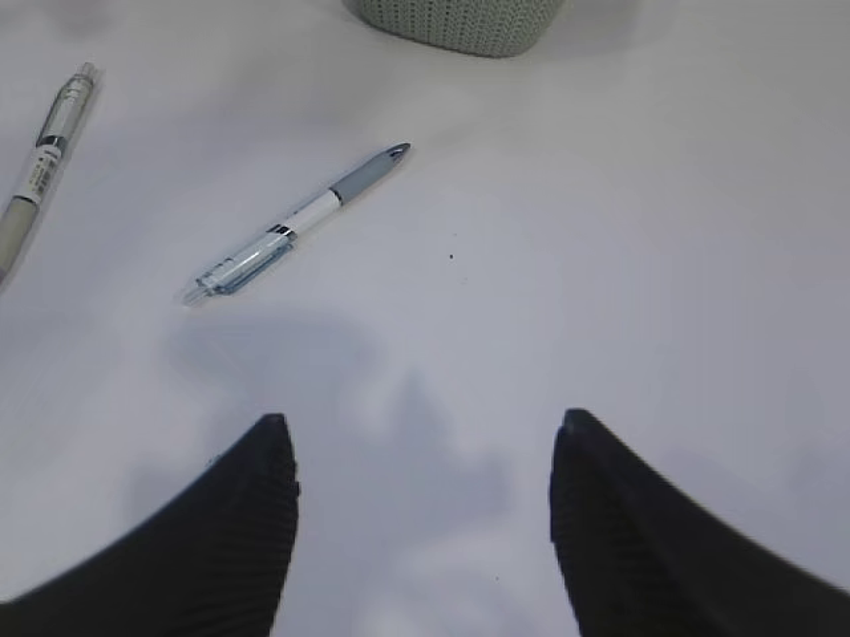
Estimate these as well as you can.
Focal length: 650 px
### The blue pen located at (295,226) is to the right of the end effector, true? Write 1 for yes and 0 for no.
0

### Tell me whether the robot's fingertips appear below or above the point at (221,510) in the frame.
above

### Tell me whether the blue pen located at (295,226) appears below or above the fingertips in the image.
above

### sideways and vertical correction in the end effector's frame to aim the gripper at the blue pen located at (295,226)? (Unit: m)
left by 0.060 metres and down by 0.034 metres

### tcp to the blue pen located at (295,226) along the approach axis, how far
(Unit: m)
0.222 metres

